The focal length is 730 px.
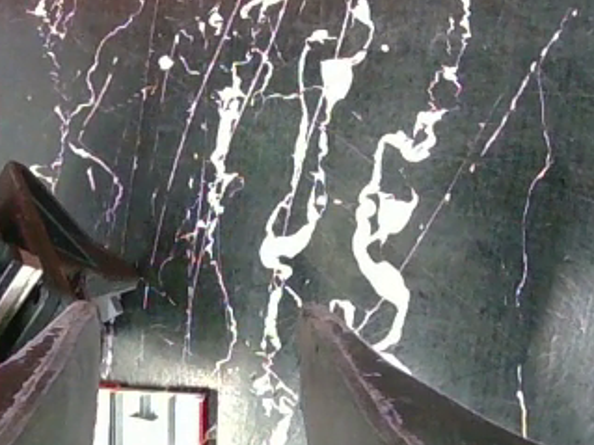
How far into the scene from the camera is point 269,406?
1.032 feet

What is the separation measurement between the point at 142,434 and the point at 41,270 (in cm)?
12.8

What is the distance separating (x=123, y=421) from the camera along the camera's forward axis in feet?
1.057

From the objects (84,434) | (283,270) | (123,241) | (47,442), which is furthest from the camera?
(123,241)

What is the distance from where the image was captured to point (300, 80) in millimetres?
315

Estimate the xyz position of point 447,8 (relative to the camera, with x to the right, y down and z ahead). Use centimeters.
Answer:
(5.9, -8.5, 30.1)

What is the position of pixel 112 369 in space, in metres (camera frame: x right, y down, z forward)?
(-0.087, 0.069, 0.334)

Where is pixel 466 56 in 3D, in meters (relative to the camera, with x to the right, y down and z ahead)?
(0.066, -0.065, 0.298)

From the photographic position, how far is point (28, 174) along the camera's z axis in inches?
11.29

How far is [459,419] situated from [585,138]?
222 mm

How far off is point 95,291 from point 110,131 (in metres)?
0.090

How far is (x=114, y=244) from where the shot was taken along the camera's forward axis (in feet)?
1.101

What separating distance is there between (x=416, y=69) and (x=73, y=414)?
228mm

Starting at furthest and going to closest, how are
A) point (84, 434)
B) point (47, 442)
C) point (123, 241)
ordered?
point (123, 241)
point (84, 434)
point (47, 442)

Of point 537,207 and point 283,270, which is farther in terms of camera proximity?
point 283,270

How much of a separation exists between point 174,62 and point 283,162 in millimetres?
71

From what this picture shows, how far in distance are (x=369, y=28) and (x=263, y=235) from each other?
0.097 metres

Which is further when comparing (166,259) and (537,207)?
(166,259)

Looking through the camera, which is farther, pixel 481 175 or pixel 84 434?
pixel 481 175

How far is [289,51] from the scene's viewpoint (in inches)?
12.47

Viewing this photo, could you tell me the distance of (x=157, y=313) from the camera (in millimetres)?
329

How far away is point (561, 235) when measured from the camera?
287mm

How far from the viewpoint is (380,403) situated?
9.4 centimetres
